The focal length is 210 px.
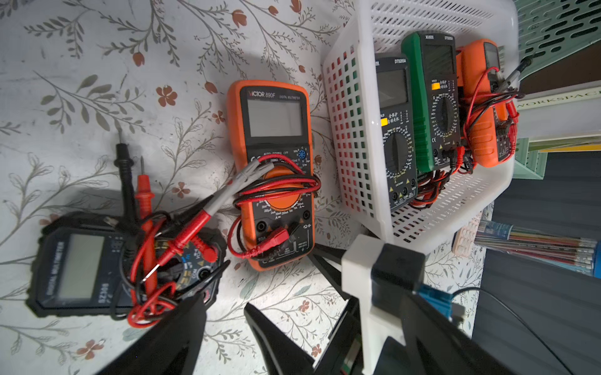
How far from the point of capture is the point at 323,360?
0.158 m

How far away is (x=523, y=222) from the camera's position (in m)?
0.601

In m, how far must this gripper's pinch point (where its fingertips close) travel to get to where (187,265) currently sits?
0.108

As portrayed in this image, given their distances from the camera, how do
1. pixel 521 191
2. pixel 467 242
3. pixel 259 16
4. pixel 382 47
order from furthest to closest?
1. pixel 521 191
2. pixel 467 242
3. pixel 382 47
4. pixel 259 16

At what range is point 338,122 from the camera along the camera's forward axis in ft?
0.831

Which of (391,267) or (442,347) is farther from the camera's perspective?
(391,267)

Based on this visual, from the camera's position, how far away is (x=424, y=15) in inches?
9.62

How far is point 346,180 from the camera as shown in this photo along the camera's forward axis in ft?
0.872

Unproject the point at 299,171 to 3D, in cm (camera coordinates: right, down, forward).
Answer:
(0.0, -1.5, 21.0)

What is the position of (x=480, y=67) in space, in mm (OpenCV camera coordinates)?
(252, -157, 294)

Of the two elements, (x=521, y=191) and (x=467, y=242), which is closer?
(x=467, y=242)

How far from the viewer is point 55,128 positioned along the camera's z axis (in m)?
0.153

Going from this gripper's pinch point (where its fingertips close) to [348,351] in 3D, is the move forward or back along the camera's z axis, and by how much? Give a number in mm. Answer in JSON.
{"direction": "forward", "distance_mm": 68}

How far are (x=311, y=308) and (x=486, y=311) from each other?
26.43 inches

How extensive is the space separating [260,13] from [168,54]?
10.4cm

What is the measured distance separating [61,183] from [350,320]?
0.813ft

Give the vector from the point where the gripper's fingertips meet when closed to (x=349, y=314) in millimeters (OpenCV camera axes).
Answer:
(43, 53, 88)

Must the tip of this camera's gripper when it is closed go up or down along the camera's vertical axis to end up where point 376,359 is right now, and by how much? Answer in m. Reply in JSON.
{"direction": "down", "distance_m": 0.070}

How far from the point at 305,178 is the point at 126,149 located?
153 millimetres

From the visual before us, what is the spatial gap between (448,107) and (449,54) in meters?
0.067

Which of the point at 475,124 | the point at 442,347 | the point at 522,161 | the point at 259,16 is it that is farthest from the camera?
the point at 522,161

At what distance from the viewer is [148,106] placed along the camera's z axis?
18.0cm

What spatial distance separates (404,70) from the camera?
244mm

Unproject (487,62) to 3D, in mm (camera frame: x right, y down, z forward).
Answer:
(265, -165, 296)

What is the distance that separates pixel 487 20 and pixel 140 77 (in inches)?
17.42

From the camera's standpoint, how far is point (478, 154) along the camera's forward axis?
1.047 ft

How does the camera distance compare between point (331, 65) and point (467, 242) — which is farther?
point (467, 242)
